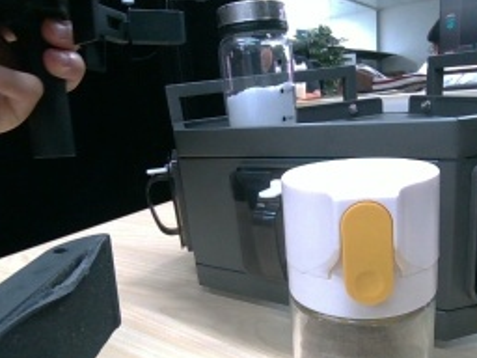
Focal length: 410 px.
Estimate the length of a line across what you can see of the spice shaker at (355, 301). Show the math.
Physical span ≈ 5.0 cm
Edge pixels: (291, 301), (431, 301)
Span in pixels = 431 − 291 = 140 px
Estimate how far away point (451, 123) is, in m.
0.197
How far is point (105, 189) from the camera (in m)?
1.475
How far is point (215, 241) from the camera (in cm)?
31.5
